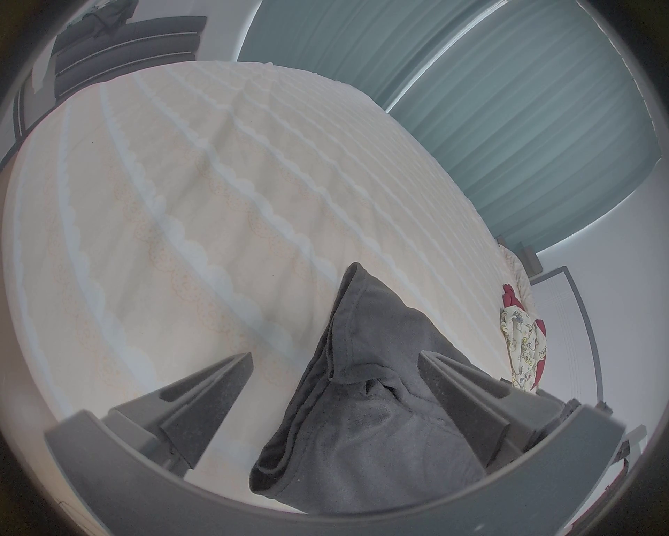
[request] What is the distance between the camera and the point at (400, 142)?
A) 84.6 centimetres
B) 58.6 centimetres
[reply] B
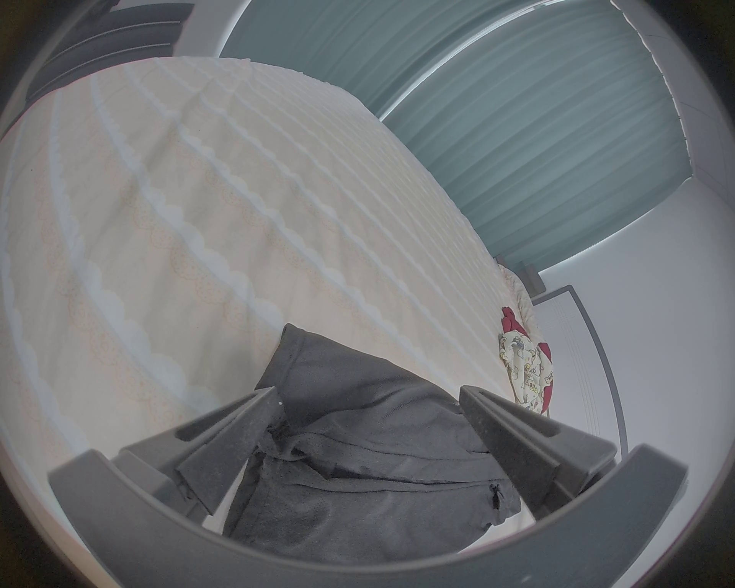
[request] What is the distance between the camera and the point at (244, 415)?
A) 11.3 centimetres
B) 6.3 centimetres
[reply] B
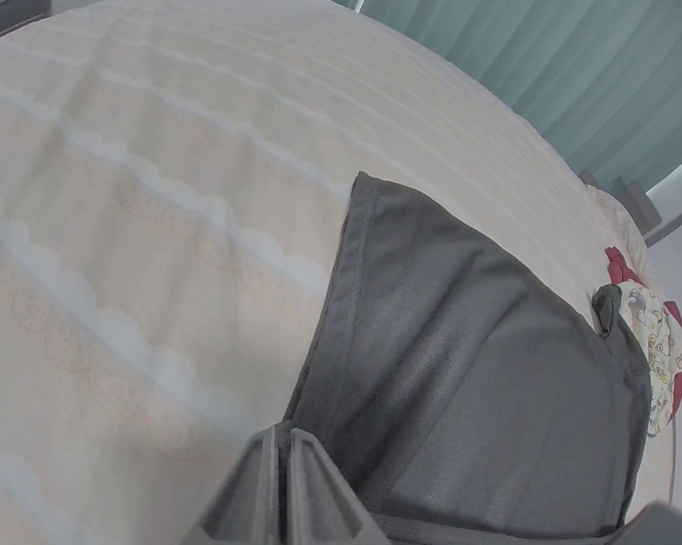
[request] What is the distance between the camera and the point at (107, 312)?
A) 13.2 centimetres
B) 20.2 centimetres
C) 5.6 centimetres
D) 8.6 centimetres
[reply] D
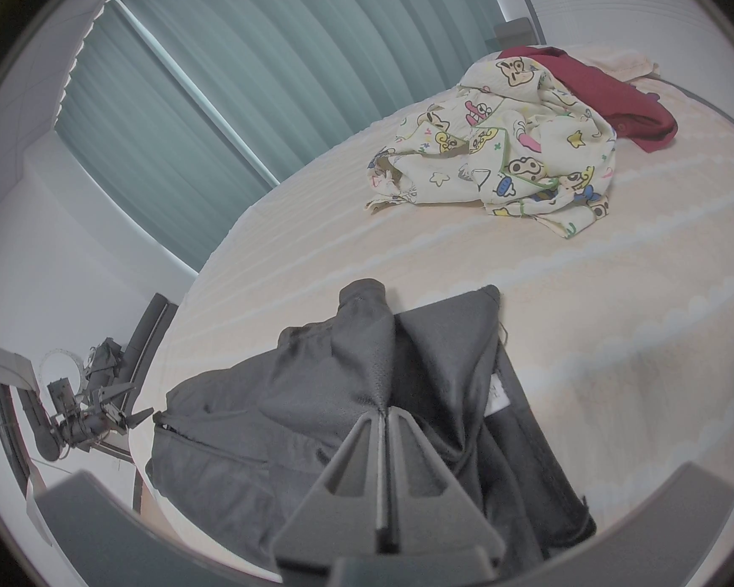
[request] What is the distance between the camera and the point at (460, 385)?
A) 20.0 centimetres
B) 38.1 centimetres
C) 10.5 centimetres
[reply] C
